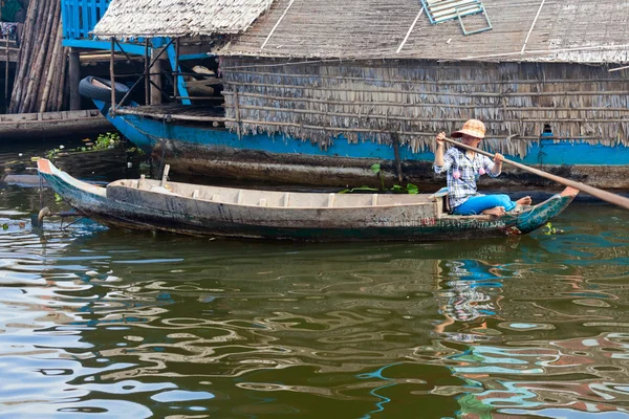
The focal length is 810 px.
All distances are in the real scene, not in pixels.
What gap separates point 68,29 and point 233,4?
6.16 m

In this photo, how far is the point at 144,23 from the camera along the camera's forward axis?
14055 mm

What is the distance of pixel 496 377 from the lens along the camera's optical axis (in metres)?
5.79

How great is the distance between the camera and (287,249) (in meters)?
9.72

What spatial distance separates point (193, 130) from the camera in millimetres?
14375

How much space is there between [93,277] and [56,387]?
2.95 metres

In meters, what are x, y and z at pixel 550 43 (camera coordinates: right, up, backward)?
(3.31, 2.33, -11.38)

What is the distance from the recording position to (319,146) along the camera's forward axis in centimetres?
1313

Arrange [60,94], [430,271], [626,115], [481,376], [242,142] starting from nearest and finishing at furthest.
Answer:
[481,376] < [430,271] < [626,115] < [242,142] < [60,94]

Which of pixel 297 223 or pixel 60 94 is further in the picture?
pixel 60 94

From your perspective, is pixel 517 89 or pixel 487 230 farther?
pixel 517 89

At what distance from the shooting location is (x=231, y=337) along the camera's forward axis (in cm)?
677

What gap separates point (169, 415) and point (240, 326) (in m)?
1.79

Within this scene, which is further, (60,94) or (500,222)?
(60,94)

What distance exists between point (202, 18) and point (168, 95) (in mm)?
3806

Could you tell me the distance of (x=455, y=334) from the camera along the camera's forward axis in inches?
263

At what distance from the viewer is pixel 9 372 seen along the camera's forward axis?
6086 mm

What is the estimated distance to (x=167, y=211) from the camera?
10.2m

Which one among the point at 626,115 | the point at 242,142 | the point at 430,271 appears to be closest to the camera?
the point at 430,271

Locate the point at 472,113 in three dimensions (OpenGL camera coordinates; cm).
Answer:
(232, 141, -1193)

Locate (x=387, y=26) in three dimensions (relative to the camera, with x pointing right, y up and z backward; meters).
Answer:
(1.13, 2.83, -12.58)

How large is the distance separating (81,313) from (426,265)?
12.0 ft

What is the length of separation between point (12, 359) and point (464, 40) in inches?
320
